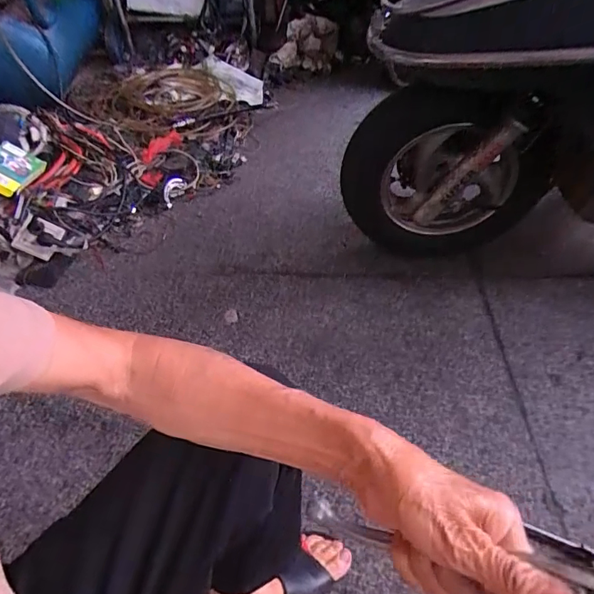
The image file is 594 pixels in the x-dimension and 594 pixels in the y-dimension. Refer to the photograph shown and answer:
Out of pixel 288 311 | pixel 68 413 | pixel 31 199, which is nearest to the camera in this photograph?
pixel 68 413

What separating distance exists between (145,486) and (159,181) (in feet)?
3.377

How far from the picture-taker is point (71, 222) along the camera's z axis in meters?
1.127

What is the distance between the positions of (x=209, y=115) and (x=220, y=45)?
59.6 centimetres

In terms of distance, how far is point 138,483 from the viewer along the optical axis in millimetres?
388

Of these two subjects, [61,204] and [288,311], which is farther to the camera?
[61,204]

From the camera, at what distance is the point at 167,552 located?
0.386 meters

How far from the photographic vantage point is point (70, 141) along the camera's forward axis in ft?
4.231

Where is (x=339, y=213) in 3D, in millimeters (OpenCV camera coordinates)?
(107, -210, 1122)

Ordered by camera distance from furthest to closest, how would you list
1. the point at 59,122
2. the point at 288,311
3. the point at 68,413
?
1. the point at 59,122
2. the point at 288,311
3. the point at 68,413

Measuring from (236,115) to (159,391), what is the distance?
4.200ft

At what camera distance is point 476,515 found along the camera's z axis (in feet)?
0.867

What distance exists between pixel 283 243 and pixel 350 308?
0.275 m

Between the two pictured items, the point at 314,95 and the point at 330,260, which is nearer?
the point at 330,260

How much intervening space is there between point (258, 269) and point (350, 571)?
64.1 centimetres

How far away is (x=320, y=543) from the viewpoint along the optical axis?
675mm

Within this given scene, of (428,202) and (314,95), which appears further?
(314,95)

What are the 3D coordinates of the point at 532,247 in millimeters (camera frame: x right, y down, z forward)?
(565, -121, 1080)

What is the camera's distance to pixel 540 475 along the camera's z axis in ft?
2.449

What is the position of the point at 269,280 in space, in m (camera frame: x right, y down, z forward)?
(-0.065, -0.040, 1.064)

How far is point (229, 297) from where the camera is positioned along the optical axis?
99.6cm

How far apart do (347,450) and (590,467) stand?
658 millimetres

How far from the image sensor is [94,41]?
195.4 centimetres
